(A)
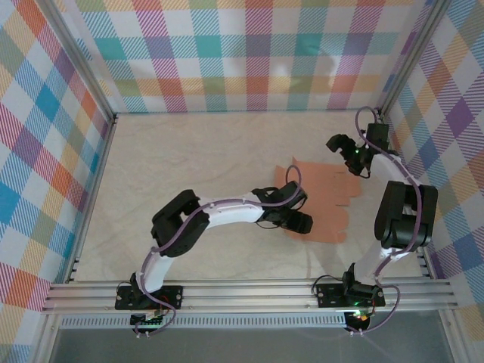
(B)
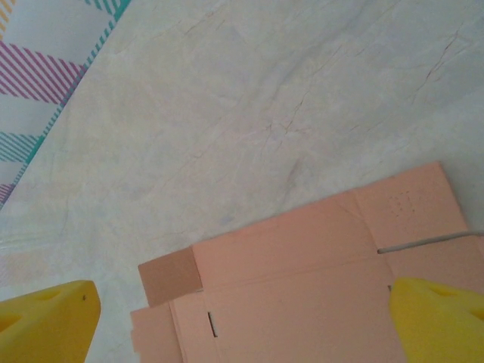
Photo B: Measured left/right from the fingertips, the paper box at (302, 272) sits 0.040 m right.
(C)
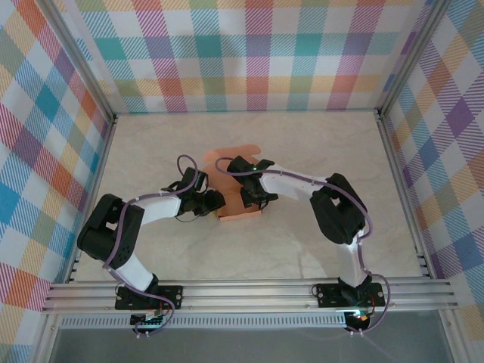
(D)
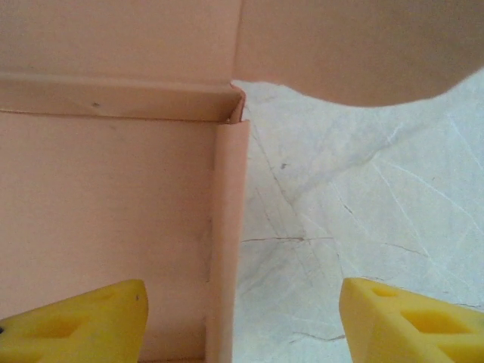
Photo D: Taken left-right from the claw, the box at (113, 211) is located 0.048 m left.
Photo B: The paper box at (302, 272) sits 0.194 m from the camera.
